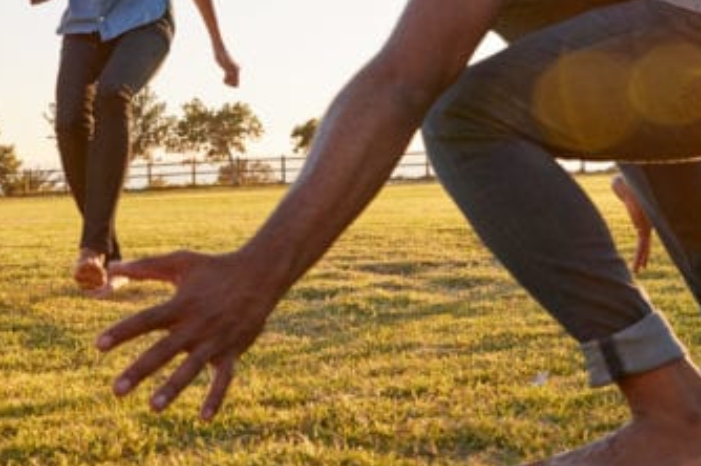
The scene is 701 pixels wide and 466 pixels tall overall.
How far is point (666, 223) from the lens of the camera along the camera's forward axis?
9.77 ft

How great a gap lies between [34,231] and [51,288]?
7817mm

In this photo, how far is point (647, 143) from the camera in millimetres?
2354

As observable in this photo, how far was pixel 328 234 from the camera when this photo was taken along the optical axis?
1609 mm

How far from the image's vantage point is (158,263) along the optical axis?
152 cm

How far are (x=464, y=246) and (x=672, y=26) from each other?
20.9 feet

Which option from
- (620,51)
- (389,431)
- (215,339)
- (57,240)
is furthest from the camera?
(57,240)

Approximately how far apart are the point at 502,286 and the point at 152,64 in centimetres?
200

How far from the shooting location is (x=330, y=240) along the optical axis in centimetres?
160

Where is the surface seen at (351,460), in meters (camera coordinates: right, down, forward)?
(0.00, 0.46, 2.43)

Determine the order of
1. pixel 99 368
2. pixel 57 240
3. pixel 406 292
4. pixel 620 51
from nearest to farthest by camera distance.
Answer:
pixel 620 51, pixel 99 368, pixel 406 292, pixel 57 240

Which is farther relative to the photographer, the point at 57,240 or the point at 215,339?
the point at 57,240

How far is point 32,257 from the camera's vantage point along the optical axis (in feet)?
28.5

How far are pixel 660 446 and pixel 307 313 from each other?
2.78m

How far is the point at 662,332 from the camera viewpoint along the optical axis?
2.25 metres

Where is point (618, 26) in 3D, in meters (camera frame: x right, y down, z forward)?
(0.49, -0.38, 2.15)

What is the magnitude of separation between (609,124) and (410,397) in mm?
1130

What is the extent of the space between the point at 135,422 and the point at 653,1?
1539 mm

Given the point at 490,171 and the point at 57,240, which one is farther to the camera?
the point at 57,240

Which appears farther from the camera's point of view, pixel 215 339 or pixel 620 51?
pixel 620 51

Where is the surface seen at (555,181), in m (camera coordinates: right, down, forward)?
(0.39, -0.10, 2.21)

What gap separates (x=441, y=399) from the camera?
10.0 ft

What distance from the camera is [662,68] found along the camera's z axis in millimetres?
2180
